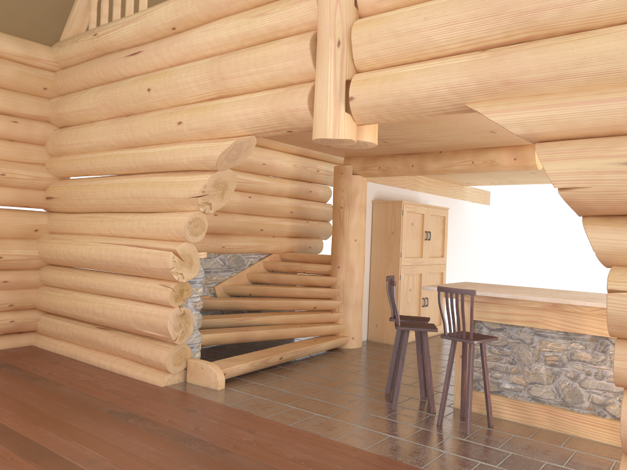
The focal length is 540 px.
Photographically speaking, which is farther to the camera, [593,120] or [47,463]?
[47,463]

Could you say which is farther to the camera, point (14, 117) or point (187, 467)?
point (14, 117)

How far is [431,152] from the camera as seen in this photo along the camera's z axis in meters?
7.85

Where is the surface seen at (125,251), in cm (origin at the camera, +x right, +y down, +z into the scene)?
(-226, 20, 652)

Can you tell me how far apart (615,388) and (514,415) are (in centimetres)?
96

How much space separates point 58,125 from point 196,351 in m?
4.10

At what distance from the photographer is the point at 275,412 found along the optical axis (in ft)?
17.5

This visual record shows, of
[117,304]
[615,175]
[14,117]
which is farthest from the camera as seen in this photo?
[14,117]

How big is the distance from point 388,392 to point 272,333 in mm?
2029

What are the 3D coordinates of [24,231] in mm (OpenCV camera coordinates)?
(-4166, -57, 7818)

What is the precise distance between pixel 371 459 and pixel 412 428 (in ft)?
2.93

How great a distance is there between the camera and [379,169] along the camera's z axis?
8.35 metres

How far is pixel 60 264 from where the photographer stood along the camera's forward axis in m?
7.71

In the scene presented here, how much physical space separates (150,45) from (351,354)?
16.6 feet

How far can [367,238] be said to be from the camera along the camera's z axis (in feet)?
30.5

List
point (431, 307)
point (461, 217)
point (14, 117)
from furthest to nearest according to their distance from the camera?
point (461, 217) → point (431, 307) → point (14, 117)

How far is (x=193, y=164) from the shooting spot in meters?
5.97

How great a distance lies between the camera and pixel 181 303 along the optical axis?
6.20m

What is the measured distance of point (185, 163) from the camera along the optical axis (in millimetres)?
6033

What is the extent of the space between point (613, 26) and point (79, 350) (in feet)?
22.5

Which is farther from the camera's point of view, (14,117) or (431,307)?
(431,307)

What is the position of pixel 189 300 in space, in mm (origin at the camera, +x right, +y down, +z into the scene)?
(-1462, 769, 6403)

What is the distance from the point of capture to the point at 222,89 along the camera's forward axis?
5735 mm
